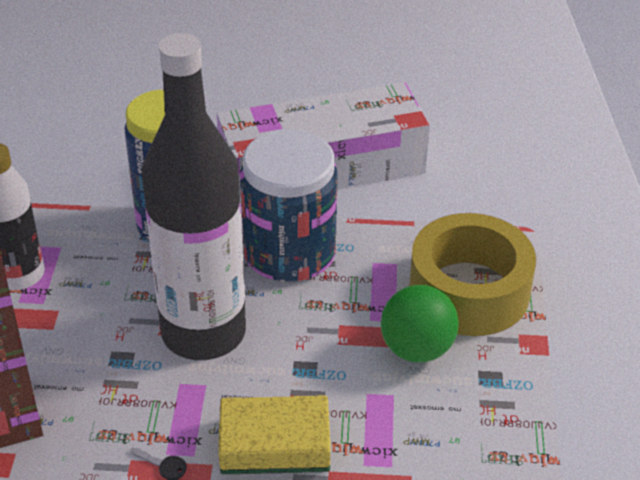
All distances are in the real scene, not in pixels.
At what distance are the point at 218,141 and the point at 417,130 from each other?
1.051 ft

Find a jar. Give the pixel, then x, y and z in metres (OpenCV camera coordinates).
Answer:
[289,205], at (-0.026, -0.030, 1.064)

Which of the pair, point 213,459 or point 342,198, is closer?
point 213,459

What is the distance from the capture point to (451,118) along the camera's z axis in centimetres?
131.9

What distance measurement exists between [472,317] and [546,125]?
325 mm

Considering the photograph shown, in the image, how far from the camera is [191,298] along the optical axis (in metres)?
1.012

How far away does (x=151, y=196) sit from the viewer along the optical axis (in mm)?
953

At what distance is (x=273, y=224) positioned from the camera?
1.082 m

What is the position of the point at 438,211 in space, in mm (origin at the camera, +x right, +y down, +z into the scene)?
(117, -28, 1209)

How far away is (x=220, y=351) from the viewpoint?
1063 mm

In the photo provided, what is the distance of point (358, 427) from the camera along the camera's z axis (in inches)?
39.86

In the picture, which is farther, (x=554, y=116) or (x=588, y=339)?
(x=554, y=116)

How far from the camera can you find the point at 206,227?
3.152ft

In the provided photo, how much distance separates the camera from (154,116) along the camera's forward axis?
1.087 m

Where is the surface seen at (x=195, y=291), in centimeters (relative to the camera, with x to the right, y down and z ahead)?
(-10.2, 4.2, 100.6)

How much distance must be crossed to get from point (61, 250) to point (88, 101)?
236 mm

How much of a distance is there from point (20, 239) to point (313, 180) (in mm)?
267

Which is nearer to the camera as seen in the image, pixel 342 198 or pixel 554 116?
pixel 342 198
